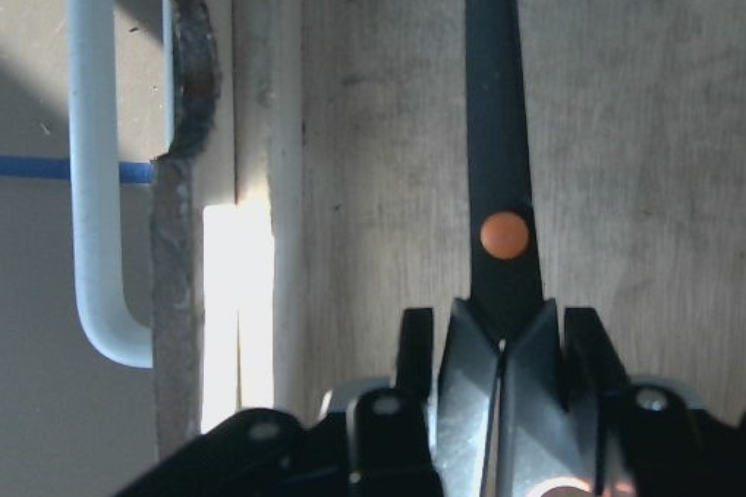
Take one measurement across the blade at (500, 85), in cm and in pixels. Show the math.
Actual span ≈ 1.2 cm
Opposite edges: (466, 89), (521, 84)
Span in pixels = √((521 − 466)² + (89 − 84)²) = 55 px
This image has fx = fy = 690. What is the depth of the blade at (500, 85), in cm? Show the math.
Depth = focal length × actual span ÷ span in pixels = 690 × 1.2 ÷ 55 = 15.1 cm
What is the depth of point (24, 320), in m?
0.33
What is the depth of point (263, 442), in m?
0.10
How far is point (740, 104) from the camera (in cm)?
21.9
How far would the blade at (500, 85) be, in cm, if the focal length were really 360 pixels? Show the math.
Depth = focal length × actual span ÷ span in pixels = 360 × 1.2 ÷ 55 = 7.9 cm
